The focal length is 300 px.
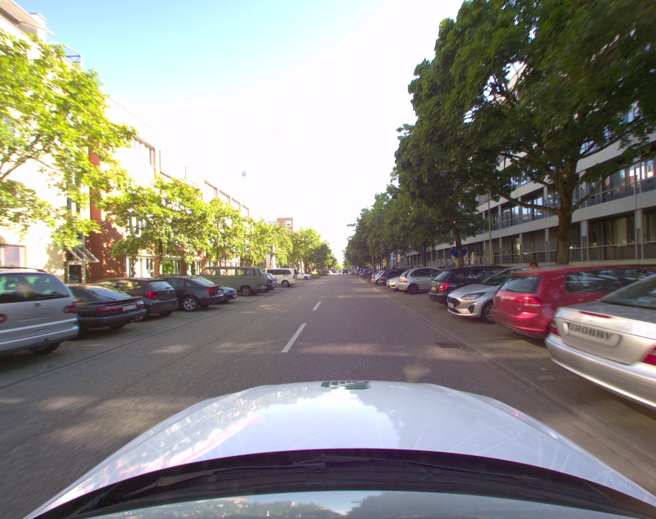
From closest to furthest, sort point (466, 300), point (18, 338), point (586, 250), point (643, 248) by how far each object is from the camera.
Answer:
point (18, 338) < point (466, 300) < point (643, 248) < point (586, 250)

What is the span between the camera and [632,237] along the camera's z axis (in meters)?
18.2

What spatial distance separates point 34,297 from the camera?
18.0 feet

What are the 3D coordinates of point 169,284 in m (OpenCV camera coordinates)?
(-5.80, 0.92, 11.18)

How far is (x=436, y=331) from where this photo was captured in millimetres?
7045

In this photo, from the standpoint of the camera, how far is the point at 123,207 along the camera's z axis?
19.1 meters

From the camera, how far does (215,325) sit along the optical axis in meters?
9.15

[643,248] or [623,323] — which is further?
[643,248]

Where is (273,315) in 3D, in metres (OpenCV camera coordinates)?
(-1.88, 1.94, 10.41)

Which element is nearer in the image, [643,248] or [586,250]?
[643,248]

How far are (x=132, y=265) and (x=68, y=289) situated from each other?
2077cm

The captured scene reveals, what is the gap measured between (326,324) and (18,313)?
20.0 feet

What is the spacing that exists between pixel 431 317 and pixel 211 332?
636 cm

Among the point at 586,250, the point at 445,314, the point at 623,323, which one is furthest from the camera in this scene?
the point at 586,250

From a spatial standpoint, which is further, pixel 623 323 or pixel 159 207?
pixel 159 207

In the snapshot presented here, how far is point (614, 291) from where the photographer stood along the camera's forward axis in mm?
3342

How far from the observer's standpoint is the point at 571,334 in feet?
10.2

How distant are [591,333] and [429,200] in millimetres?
13556

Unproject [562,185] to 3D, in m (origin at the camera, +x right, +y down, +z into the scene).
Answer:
(9.58, -2.98, 11.74)

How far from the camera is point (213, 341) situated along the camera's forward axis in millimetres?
6867

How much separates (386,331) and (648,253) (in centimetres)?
2074

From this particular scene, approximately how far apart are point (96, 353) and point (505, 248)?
3691 centimetres

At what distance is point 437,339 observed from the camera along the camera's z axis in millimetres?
6352
